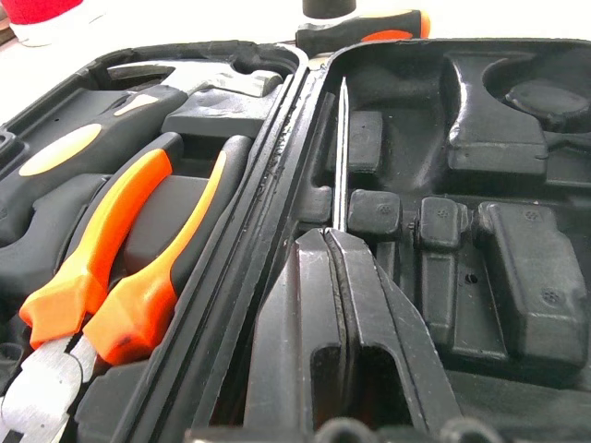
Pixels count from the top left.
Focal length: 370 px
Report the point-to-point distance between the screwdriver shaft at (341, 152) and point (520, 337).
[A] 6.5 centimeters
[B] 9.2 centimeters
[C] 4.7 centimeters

[B] 9.2 centimeters

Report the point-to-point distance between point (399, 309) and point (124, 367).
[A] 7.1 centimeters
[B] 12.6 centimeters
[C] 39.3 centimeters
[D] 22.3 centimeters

[A] 7.1 centimeters

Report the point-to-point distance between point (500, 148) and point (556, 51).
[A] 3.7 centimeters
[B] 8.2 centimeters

[B] 8.2 centimeters

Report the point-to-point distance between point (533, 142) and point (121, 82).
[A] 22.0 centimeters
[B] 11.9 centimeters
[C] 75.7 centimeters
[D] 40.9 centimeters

[A] 22.0 centimeters

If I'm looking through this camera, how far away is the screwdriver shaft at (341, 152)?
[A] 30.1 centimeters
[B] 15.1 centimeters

[B] 15.1 centimeters

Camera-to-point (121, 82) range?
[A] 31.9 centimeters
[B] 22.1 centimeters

[B] 22.1 centimeters

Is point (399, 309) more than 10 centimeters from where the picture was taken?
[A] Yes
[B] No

[B] No

